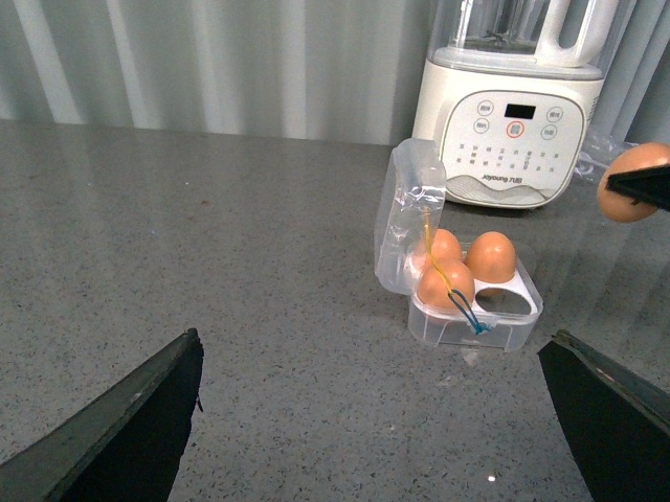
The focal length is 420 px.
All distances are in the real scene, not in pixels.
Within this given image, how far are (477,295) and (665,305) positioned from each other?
20.6cm

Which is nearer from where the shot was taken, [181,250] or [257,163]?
[181,250]

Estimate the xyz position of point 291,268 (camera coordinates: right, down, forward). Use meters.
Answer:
(-0.042, 0.011, 0.410)

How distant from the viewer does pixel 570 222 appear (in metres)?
0.53

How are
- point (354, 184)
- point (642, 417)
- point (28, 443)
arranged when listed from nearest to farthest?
point (642, 417), point (28, 443), point (354, 184)

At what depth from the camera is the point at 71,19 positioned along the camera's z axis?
2.261 ft

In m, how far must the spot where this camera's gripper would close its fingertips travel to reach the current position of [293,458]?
0.17

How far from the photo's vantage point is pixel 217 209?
0.51 metres

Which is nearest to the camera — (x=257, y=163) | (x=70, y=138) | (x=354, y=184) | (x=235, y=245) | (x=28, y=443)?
(x=28, y=443)

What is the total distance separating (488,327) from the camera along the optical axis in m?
0.30

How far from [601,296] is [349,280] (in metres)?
0.24

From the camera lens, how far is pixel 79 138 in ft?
2.35

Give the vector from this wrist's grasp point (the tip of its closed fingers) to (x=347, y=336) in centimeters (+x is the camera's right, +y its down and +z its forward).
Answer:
(0.1, 4.1, 22.9)

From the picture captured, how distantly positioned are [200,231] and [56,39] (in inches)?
21.13

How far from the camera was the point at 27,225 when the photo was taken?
17.90 inches

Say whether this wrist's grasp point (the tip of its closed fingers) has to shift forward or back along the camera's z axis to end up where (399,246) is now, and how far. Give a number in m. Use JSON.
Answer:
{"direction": "forward", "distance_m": 0.191}

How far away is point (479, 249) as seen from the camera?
1.150 feet

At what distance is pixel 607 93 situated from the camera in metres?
0.68

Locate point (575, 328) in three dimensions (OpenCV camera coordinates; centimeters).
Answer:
(20.6, 6.1, 35.6)

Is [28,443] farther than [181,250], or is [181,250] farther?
[181,250]

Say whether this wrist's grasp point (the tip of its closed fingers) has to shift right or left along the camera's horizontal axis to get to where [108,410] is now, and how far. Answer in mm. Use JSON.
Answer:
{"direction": "left", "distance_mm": 48}

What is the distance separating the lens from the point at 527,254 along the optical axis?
0.46m

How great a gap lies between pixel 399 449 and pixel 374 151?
1.890 ft

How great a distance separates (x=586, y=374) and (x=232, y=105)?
2.521ft

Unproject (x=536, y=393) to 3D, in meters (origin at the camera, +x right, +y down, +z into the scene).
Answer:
(0.142, 0.096, 0.292)

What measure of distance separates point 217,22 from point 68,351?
0.59 m

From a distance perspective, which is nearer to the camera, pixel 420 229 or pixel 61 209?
pixel 420 229
